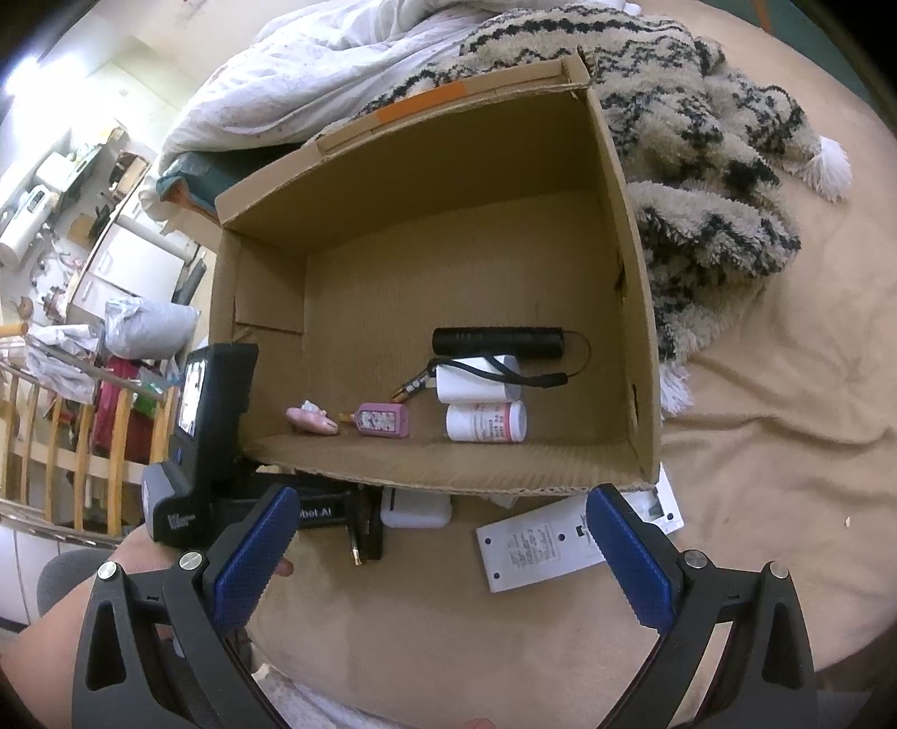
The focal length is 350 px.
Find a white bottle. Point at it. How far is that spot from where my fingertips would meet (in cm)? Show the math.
Where the fingertips would meet: at (448, 483), depth ≈ 12.9 cm
White bottle: at (487, 421), depth ≈ 20.9 cm
Ahead = object depth - fingertip depth = 20.9 - 12.9 = 8.0 cm
Right of the fingertips ≈ 2.4 cm
Down from the fingertips ≈ -1.7 cm
Distance = √(ahead² + right² + down²) = √(8.0² + 2.4² + (-1.7)²) = 8.5 cm
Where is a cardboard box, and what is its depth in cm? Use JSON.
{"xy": [475, 201], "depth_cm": 23.1}
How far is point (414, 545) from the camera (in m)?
0.227
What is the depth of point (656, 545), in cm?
6.8
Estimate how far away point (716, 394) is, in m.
0.169
